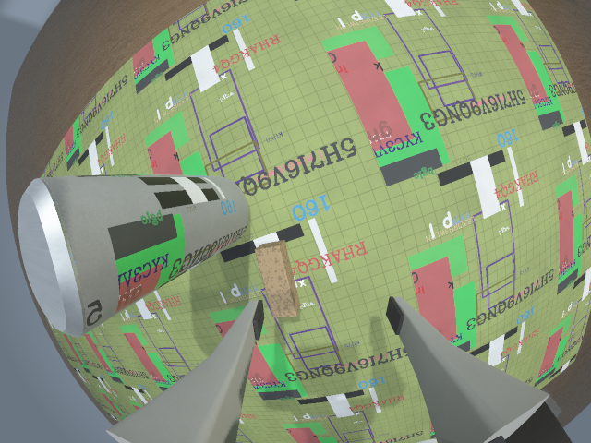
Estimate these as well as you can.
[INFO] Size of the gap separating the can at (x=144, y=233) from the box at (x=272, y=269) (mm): 15mm
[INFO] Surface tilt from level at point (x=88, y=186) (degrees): 90 degrees
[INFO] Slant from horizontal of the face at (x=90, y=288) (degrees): 90 degrees
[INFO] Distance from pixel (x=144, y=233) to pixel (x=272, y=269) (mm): 95mm
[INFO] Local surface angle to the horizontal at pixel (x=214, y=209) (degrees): 90 degrees
